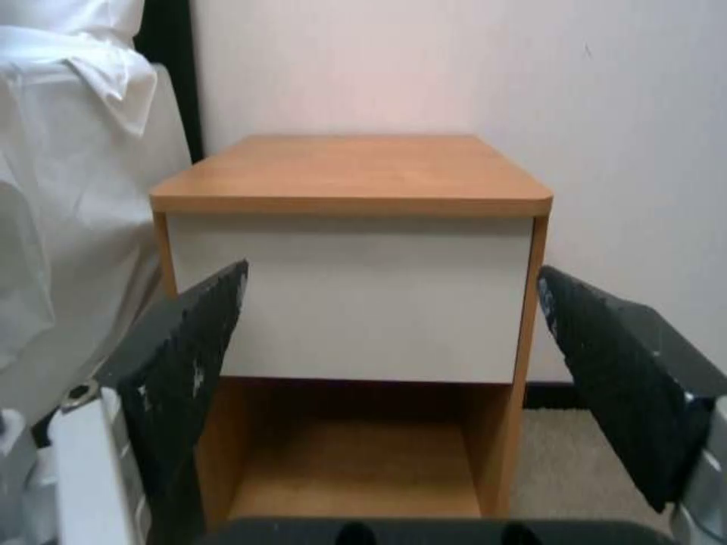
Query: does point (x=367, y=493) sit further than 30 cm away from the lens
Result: Yes.
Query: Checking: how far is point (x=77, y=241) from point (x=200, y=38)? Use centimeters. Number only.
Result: 38.6
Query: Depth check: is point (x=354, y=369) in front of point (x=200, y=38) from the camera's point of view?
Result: Yes.
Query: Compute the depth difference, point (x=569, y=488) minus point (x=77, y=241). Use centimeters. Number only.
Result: 29.7
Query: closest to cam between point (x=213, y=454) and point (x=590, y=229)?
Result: point (x=213, y=454)
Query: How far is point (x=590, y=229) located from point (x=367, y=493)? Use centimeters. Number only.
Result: 51.7
